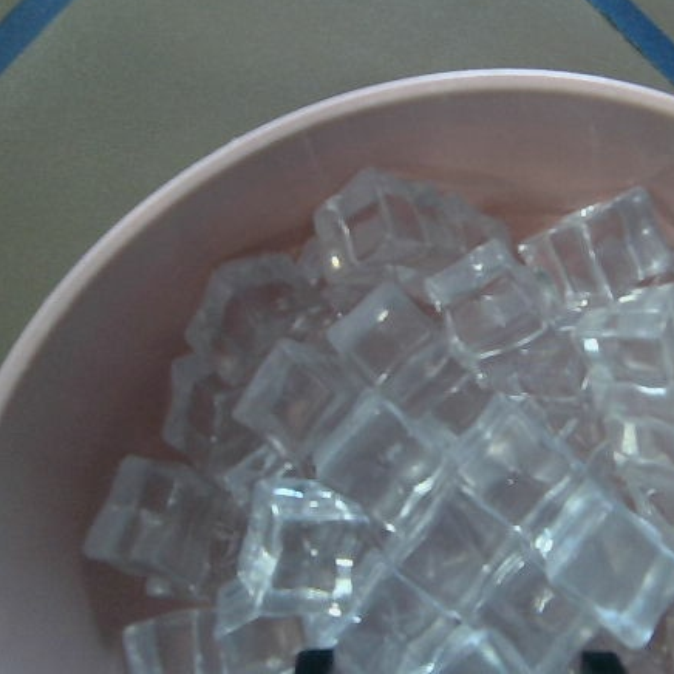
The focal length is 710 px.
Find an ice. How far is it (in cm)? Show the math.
Position in the image: (605, 248)
Opposite edges: (551, 277), (658, 224)
Span in the image = sqrt((658 - 551)**2 + (277 - 224)**2) = 119 px
Real span ~ 2.6 cm
Distance from the camera = focal length * real span / span in the image = 710 * 2.6 / 119 = 15.5 cm
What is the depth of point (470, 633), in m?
0.161
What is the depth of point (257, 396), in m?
0.166
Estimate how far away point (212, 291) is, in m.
0.164
